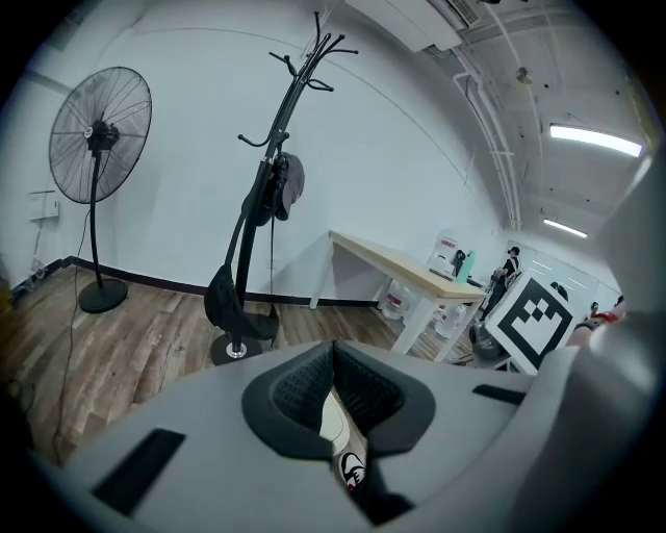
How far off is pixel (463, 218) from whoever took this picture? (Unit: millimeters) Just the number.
2212
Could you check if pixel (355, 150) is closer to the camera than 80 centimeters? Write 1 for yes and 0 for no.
0
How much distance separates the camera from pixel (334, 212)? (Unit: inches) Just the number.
53.5
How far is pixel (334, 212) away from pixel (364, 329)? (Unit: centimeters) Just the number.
115.2
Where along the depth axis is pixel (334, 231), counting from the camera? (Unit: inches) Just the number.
53.2
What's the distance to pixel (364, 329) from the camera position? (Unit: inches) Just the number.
59.0
